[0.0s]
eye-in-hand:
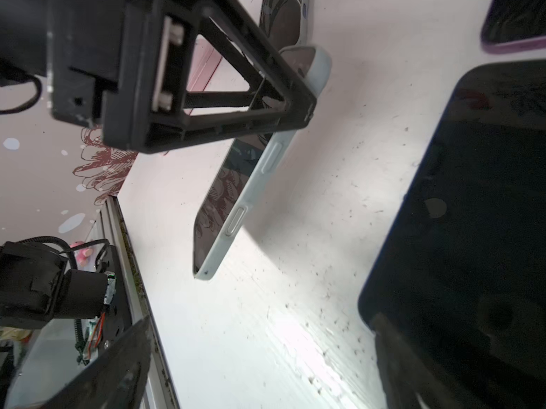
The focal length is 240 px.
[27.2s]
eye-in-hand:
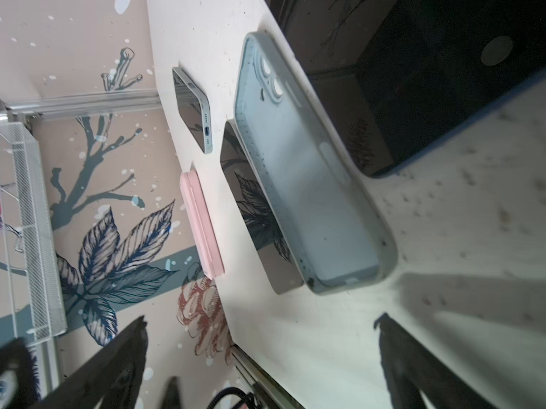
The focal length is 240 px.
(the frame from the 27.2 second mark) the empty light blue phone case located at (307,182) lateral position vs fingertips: Right 3cm
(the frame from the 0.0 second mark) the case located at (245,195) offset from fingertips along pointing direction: 6cm
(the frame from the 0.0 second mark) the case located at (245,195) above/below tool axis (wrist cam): Up 3cm
